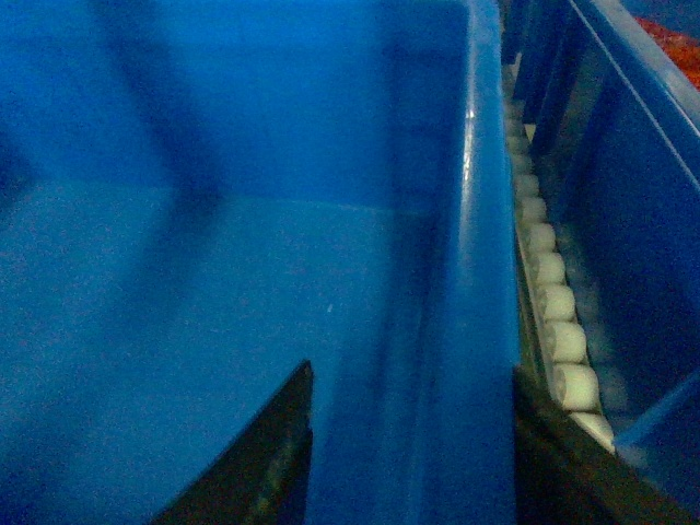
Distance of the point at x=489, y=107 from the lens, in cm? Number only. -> 15.5
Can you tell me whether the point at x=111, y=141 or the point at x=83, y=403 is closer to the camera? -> point at x=83, y=403
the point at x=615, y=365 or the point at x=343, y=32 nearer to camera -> point at x=343, y=32
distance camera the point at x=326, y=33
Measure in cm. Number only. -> 22.9
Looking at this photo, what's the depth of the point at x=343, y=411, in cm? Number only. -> 23.7
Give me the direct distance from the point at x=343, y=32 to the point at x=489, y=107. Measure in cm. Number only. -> 11.1
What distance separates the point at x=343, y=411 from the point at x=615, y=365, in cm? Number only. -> 17.7
